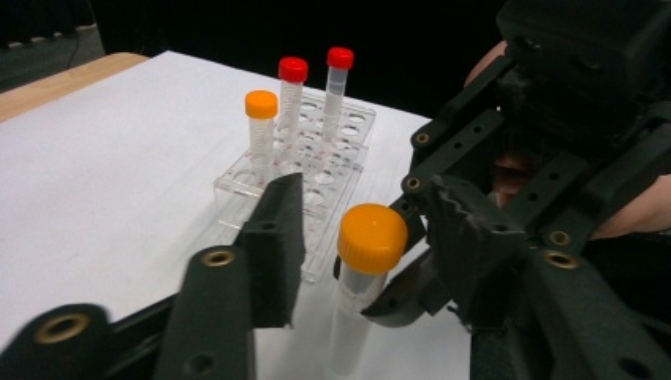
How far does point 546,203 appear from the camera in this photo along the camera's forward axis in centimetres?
11.4

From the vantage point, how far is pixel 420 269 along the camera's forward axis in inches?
4.73

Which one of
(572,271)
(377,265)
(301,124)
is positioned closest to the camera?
(572,271)

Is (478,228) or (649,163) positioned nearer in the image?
(478,228)

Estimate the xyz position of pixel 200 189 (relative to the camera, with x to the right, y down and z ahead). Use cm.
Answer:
(-12.8, -0.2, 32.6)

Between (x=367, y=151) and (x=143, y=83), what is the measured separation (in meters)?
0.32

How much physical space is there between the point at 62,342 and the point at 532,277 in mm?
82

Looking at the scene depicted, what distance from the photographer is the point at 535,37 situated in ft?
0.39

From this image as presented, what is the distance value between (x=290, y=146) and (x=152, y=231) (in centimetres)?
13.3

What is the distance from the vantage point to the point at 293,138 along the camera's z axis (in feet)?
0.92

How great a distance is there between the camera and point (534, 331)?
66mm

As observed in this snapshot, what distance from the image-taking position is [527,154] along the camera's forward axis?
0.14 m

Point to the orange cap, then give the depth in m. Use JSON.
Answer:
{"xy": [372, 236], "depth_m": 0.105}

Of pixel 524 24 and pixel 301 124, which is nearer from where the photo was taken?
pixel 524 24

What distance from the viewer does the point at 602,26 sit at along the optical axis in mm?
99

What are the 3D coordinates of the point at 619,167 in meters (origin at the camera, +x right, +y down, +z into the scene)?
(0.092, -0.008, 0.111)

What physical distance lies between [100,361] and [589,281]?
85 mm

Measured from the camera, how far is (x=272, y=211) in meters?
0.08
